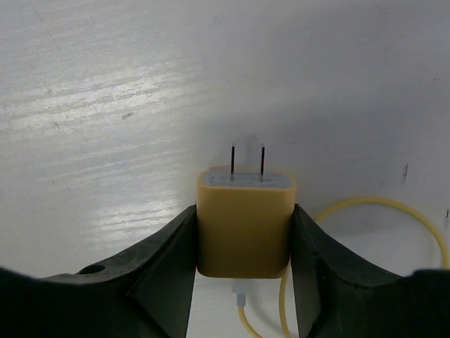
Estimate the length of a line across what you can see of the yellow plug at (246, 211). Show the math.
Actual size ≈ 4.7 cm
Opposite edges: (246, 171), (246, 278)
Size in the image = 278 - 171 = 107 px
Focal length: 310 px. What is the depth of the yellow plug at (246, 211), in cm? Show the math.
Distance from the camera = focal length * actual size / size in the image = 310 * 4.7 / 107 = 13.6 cm
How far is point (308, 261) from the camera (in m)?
0.09
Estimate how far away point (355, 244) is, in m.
0.16
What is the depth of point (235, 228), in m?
0.13
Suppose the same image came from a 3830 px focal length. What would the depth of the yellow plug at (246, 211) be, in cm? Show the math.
Distance from the camera = focal length * actual size / size in the image = 3830 * 4.7 / 107 = 168.2 cm
